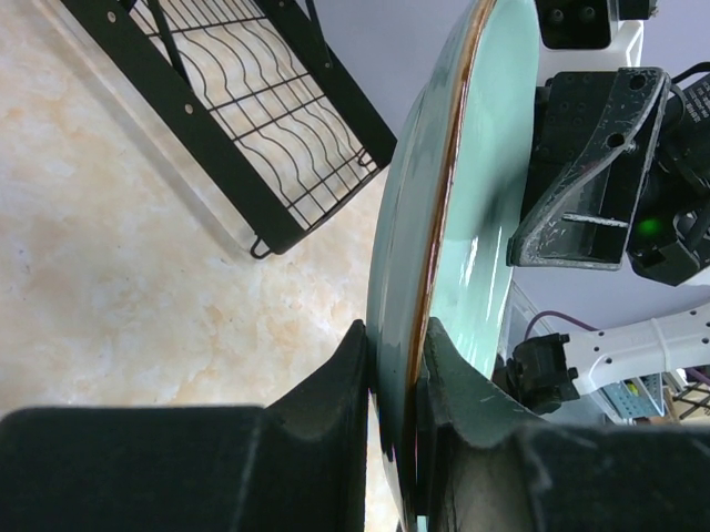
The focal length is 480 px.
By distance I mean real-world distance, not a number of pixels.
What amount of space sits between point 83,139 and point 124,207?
6.7 centimetres

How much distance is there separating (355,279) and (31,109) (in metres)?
0.35

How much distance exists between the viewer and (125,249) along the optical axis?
411mm

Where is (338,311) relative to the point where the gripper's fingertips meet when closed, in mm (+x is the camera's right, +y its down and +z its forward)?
(-31, 33, 405)

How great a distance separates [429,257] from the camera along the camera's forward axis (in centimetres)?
11.0

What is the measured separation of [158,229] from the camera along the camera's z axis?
439 mm

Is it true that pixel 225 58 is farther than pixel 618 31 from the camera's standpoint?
Yes

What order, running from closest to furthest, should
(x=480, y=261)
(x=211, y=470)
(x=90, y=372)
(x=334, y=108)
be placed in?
(x=211, y=470) → (x=480, y=261) → (x=90, y=372) → (x=334, y=108)

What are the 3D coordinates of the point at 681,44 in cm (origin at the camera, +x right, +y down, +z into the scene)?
(43.0, -29.2, 58.9)

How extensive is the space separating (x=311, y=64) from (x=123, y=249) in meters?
0.39

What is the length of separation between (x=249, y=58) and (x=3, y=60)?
0.26 meters

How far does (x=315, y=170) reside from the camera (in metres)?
0.60

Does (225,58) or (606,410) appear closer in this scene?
(225,58)

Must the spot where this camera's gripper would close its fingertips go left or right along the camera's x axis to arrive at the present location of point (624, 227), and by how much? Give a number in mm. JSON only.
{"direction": "right", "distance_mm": 124}

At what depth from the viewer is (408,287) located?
11.3 centimetres

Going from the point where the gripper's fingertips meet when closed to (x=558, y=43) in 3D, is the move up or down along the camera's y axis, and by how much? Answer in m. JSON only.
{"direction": "up", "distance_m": 0.148}

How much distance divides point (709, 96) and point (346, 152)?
1.499 ft

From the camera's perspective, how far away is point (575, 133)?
0.25m

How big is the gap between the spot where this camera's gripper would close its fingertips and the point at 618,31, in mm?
221

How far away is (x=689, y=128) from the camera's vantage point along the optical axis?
0.897 ft

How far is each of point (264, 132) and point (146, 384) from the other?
1.031 feet

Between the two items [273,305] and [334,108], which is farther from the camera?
[334,108]

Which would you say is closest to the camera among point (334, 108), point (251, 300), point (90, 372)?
point (90, 372)

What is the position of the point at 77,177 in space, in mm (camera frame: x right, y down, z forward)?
(-224, -72, 408)

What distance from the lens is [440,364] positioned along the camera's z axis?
0.10 m

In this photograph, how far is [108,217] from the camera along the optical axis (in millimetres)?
413

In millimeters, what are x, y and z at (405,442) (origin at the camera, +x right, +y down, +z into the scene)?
(12, 41, 109)
